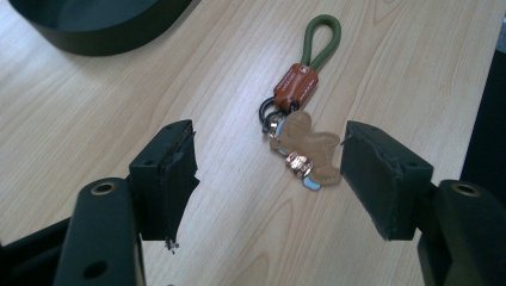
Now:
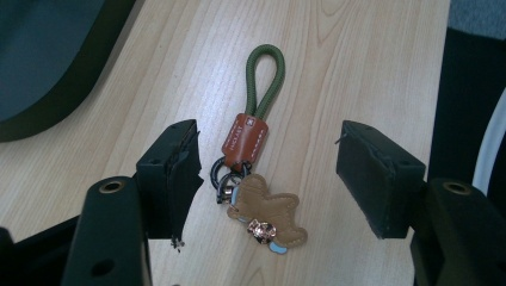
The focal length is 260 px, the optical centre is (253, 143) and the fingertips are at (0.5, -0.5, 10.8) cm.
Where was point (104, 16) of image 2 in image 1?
out of view
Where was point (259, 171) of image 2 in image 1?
[306, 111]
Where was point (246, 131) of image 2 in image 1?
[299, 77]
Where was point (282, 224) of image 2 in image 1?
[319, 161]
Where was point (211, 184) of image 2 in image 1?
[258, 118]
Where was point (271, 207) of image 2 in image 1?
[312, 144]
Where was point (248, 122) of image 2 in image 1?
[302, 70]
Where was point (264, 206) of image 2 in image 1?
[305, 142]
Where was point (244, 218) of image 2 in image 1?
[284, 150]
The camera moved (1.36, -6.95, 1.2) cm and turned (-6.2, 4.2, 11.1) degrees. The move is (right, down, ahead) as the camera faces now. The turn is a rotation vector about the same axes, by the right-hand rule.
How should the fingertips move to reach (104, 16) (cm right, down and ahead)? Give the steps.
In image 1: out of view, so can't triangulate
Estimated depth ≈ 19.7 cm
Right of the camera ≈ -11.4 cm
Down from the camera ≈ -9.8 cm
Offset = (right, down, depth) − fingertips = (-11.4, -9.8, 19.7) − (0.5, -0.5, 10.8) = (-11.9, -9.3, 8.9) cm
Between the fingers? no
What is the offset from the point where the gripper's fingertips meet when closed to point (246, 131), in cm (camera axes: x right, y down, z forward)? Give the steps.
In image 1: (299, 77)
Lens distortion: small
Without the rotation = (299, 77) rotated by (6.2, -4.2, -11.1) degrees = (264, 41)
Parallax in y = 41 − 131 = -90 px
Pixels from centre = 41 − 143 = -102 px
Depth = (focal length × move down − pixels from centre × move ahead) ÷ parallax = (260 × (-6.95) − (-102) × 1.2) ÷ (-90) = (-1807 − (-122.4)) ÷ (-90) = -1684.6 ÷ (-90) = 18.7 cm
Right of the camera = (x − centre x) × depth ÷ focal length = (246 − 253) × 18.7 ÷ 260 = -0.5 cm
Down from the camera = (y − centre y) × depth ÷ focal length = (131 − 143) × 18.7 ÷ 260 = -0.9 cm
Offset = (right, down, depth) − fingertips = (-0.5, -0.9, 18.7) − (0.5, -0.5, 10.8) = (-1.0, -0.4, 7.9) cm
Between the fingers? no
